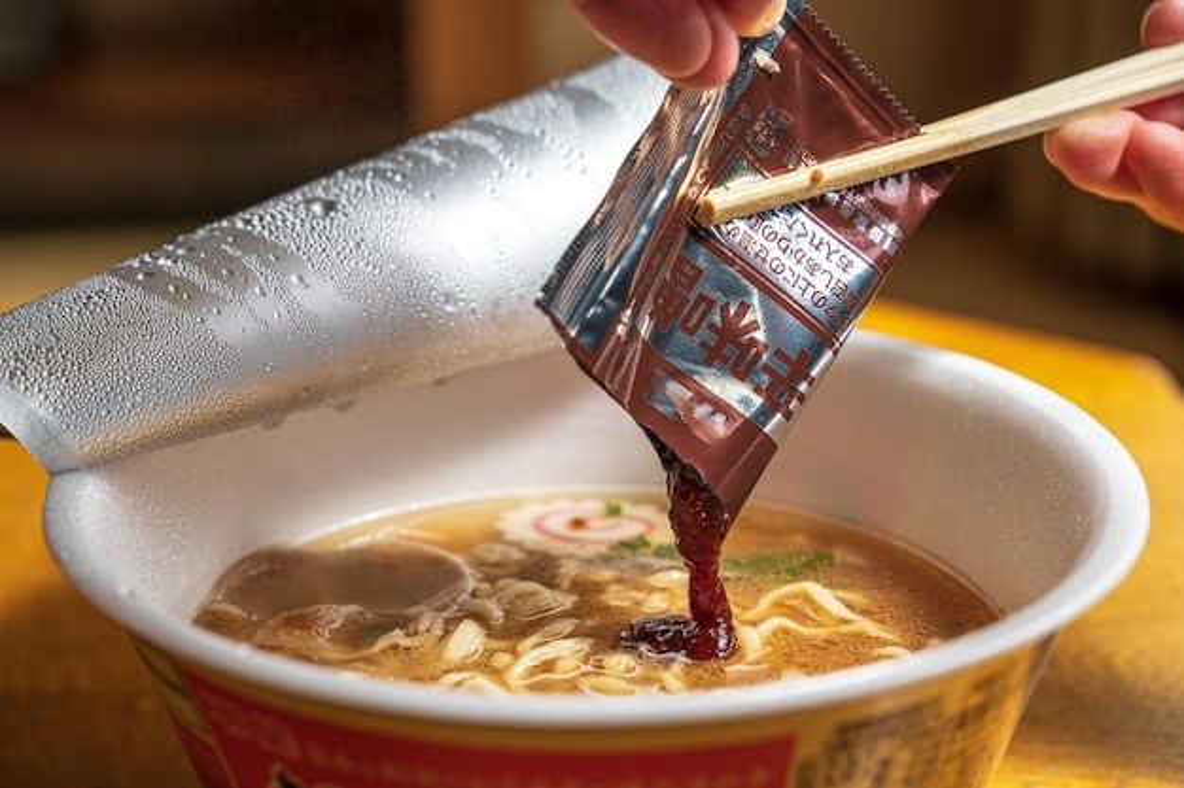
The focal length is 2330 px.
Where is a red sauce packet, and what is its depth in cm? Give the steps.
Location: (740, 274)
Opposite edges: (653, 437), (838, 44)
Size in the image = √((838 − 653)² + (437 − 44)²) = 434 px
Real size ≈ 6.4 cm
Distance = focal length × real size ÷ size in the image = 2330 × 6.4 ÷ 434 = 34.4 cm
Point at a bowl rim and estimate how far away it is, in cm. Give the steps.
Location: (719, 702)
Opposite edges: (114, 618), (1143, 543)
Size in the image = √((1143 − 114)² + (618 − 543)²) = 1032 px
Real size ≈ 12.5 cm
Distance = focal length × real size ÷ size in the image = 2330 × 12.5 ÷ 1032 = 28.2 cm
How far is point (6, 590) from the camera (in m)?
0.409
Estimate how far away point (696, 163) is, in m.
0.341
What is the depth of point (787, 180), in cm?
34.2
